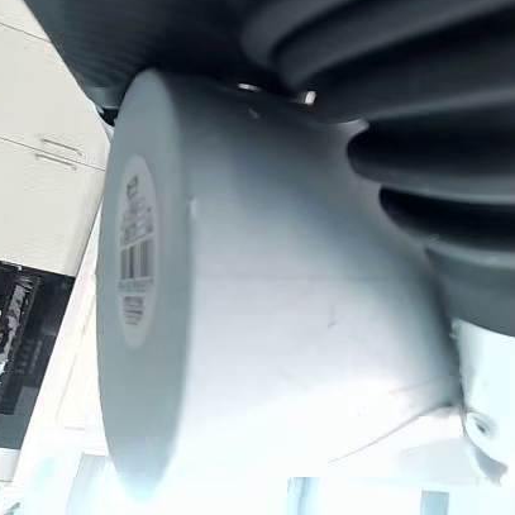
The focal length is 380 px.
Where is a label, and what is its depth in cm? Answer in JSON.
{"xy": [136, 201], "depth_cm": 8.2}
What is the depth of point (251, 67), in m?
0.083
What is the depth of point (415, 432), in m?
0.075
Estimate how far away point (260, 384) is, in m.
0.061
